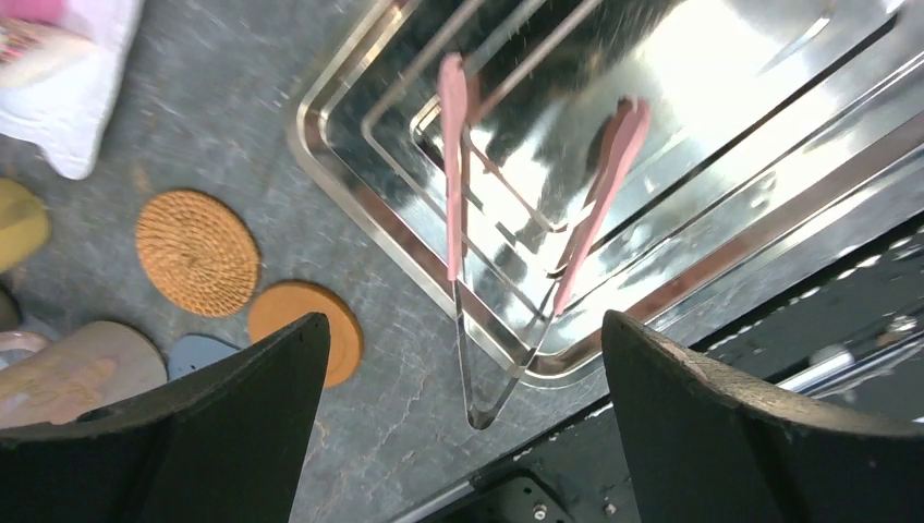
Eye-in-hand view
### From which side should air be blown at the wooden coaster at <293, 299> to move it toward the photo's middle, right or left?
left

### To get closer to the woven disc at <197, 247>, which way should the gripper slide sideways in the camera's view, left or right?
left

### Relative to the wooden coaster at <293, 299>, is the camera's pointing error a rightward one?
yes

